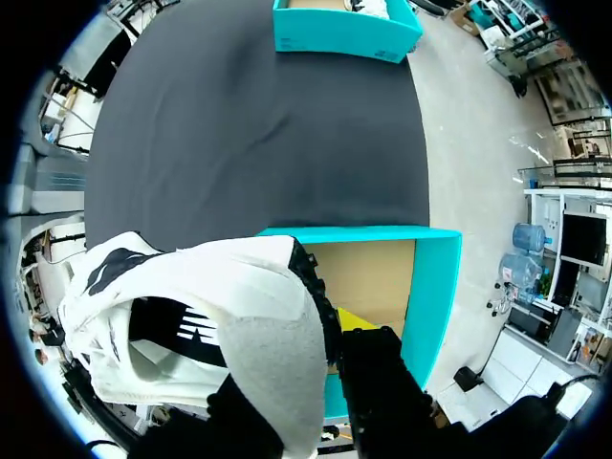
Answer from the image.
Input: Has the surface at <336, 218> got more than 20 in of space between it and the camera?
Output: No.
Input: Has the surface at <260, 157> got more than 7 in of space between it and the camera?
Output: Yes.
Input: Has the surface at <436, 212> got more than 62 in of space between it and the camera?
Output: No.
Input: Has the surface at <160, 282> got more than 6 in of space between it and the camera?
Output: No.
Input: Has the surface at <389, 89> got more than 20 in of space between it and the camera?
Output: No.
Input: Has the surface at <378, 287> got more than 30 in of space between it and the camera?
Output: No.
